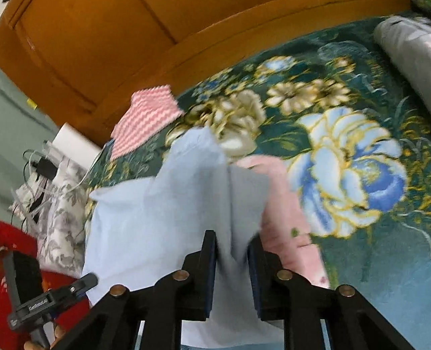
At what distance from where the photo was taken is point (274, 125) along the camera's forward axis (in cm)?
34.3

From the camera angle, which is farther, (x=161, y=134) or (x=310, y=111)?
(x=161, y=134)

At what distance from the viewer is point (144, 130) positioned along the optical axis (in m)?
0.503

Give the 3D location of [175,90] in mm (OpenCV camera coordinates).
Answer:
(-112, -229, 514)

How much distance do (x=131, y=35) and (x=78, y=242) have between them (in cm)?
52.6

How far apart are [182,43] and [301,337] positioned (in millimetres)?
524

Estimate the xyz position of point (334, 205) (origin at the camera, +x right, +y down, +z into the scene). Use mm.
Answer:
(157, 40, 238)

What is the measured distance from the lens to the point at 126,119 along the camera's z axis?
521mm

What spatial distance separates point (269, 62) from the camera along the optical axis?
429 millimetres

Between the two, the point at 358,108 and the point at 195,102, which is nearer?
the point at 358,108

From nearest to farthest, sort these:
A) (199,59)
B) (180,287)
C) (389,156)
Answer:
(180,287), (389,156), (199,59)

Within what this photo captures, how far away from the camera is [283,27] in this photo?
393mm

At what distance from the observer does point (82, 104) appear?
1.503ft

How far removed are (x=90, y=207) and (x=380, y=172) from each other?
2.064 feet

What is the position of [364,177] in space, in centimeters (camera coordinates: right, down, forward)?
(20.6, 0.2, 23.1)

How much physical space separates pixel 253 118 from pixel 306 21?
1.068ft

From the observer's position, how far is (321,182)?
259 mm

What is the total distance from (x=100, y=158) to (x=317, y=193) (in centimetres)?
58.9

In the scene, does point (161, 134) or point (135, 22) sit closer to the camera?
point (135, 22)

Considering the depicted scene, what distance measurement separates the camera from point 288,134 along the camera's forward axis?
12.60 inches

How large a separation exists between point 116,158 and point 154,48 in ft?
1.018

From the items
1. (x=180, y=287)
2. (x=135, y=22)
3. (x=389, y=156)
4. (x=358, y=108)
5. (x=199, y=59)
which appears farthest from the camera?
(x=199, y=59)

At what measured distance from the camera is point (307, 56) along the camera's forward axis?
1.247 feet
